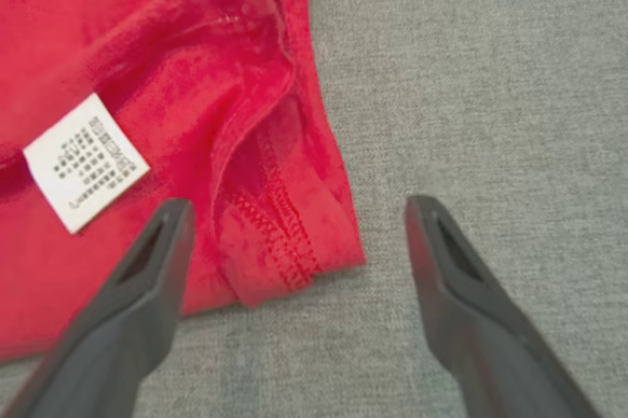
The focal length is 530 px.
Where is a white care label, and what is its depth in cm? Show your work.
Location: (85, 162)
Edge pixels: (44, 194), (123, 132)
Span in the image = √((123 − 44)² + (194 − 132)²) = 100 px
Real span ≈ 2.7 cm
Distance = focal length × real span ÷ span in the image = 530 × 2.7 ÷ 100 = 14.3 cm
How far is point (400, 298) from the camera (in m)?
0.146
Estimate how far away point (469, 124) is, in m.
0.167
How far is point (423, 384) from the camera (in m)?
0.138
